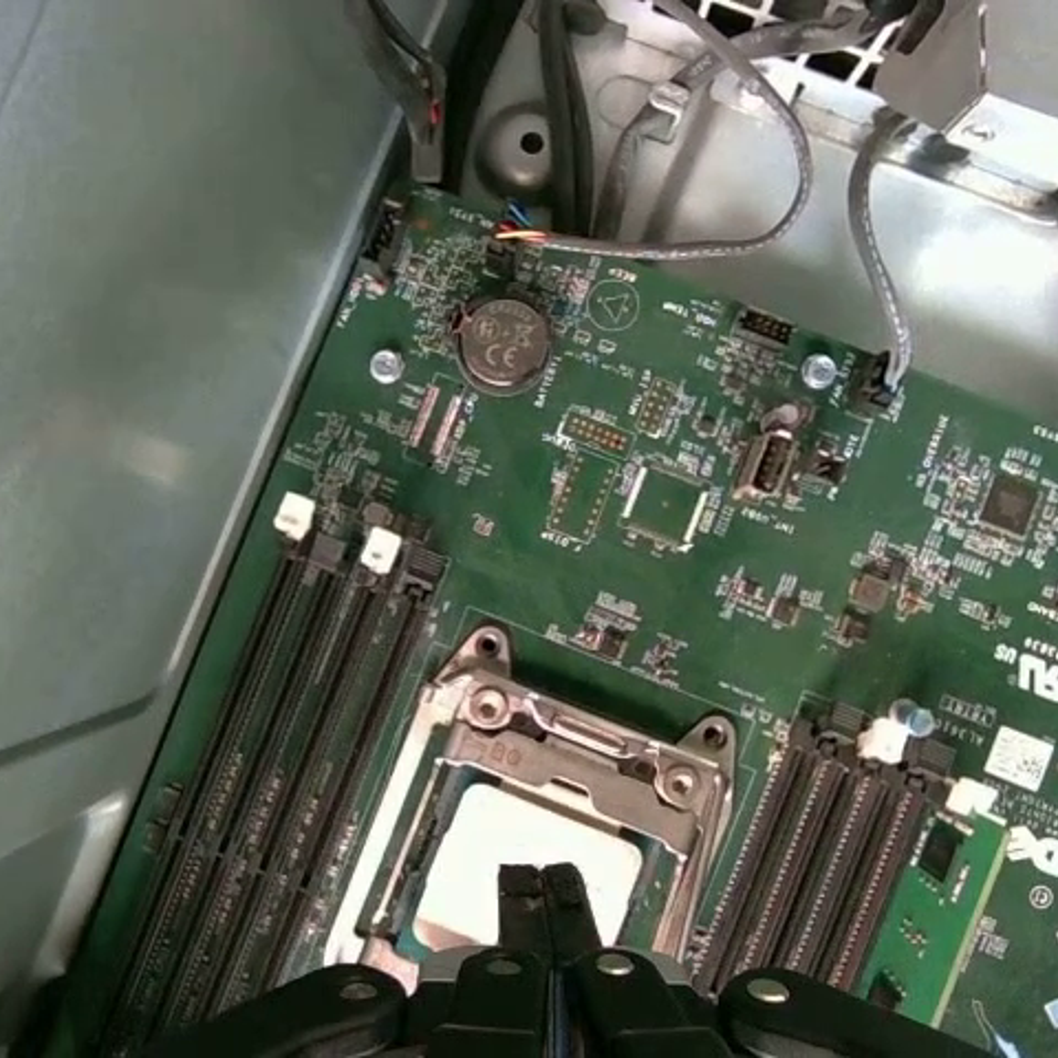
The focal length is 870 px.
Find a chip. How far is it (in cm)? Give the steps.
Position in the image: (1012, 497)
Edges: (1001, 529), (1019, 477)
Size in the image = √((1019 − 1001)² + (529 − 477)²) = 55 px
True size ≈ 1.3 cm
Depth = focal length × true size ÷ size in the image = 870 × 1.3 ÷ 55 = 20.6 cm
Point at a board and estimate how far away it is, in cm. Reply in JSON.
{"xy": [596, 508], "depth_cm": 20.3}
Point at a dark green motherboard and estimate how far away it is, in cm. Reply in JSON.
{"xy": [609, 463], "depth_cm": 20.4}
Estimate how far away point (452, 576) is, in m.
0.204
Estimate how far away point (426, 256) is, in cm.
20.8
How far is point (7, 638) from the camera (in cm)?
12.6
